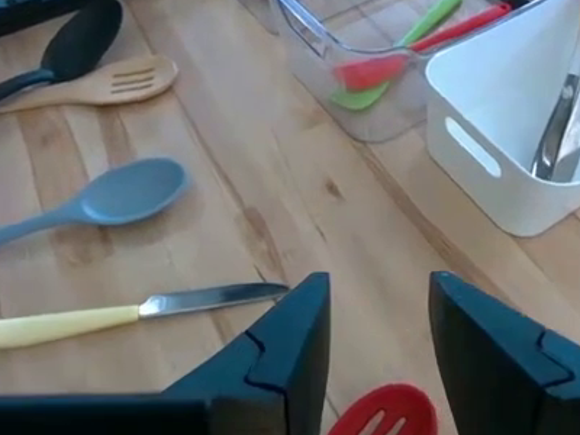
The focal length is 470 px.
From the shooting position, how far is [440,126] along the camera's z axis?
1.123 ft

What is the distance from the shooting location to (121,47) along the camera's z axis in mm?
514

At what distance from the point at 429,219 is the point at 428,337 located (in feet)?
0.305

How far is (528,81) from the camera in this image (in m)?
0.379

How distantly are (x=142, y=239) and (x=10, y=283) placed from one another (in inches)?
3.92

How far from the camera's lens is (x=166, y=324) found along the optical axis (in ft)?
1.122

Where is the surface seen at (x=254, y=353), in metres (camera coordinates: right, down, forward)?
(-0.005, 0.019, 0.069)

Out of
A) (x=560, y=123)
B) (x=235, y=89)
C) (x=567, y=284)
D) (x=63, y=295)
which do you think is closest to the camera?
(x=567, y=284)

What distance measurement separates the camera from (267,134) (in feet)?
1.388

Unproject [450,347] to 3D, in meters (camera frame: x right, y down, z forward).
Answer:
(0.032, 0.025, 0.090)

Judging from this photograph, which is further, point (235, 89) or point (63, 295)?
point (235, 89)

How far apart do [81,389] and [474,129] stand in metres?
0.310

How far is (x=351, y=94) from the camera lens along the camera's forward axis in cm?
43.3

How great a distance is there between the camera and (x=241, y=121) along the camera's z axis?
0.436 meters

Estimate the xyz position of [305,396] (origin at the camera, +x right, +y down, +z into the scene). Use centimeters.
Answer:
(0.2, 2.6, 7.0)

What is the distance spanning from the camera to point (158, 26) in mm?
526

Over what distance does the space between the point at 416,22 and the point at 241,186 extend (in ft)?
0.851

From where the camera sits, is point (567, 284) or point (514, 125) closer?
point (567, 284)

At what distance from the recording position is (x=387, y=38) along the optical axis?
471 millimetres

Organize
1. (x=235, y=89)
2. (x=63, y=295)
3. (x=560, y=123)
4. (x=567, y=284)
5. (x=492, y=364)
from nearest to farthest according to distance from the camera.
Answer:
(x=492, y=364) → (x=567, y=284) → (x=560, y=123) → (x=63, y=295) → (x=235, y=89)

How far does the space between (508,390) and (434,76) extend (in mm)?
309

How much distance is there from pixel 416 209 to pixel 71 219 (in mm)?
267

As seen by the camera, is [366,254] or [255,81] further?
[255,81]
